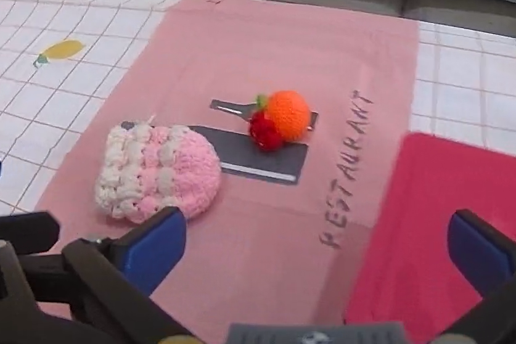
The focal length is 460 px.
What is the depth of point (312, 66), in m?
0.457
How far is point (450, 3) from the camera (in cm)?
57.1
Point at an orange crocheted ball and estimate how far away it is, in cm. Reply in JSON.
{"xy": [286, 108], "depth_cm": 37.0}
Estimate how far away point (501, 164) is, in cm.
22.5
